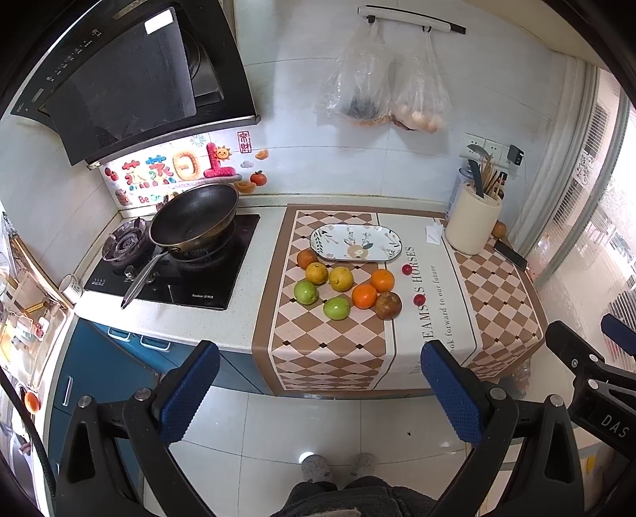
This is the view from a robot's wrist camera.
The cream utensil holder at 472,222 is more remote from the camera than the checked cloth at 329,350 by 108 millimetres.
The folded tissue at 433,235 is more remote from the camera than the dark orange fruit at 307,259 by 109 millimetres.
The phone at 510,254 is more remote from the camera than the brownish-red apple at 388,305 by 162 millimetres.
